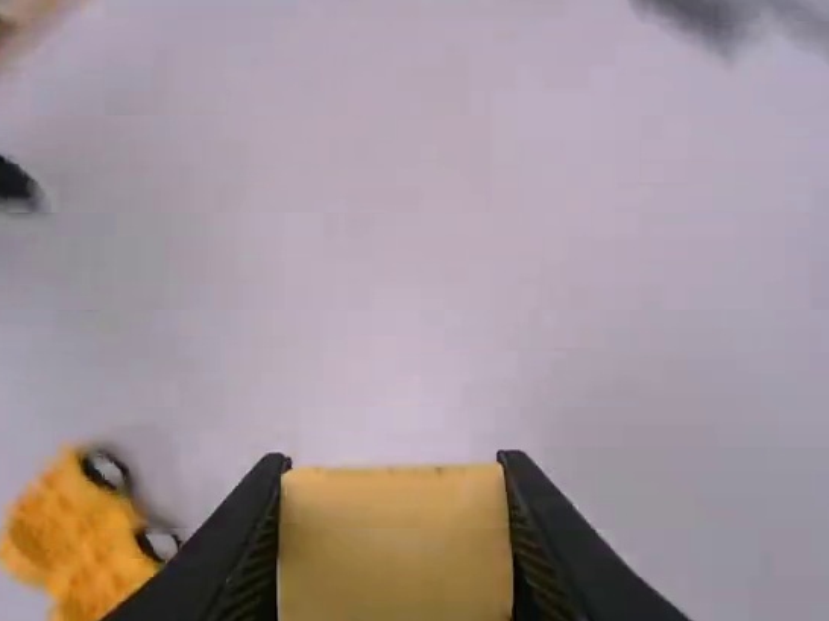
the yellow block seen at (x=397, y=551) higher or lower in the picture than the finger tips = lower
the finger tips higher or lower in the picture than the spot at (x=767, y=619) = higher
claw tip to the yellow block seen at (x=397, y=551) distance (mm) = 15
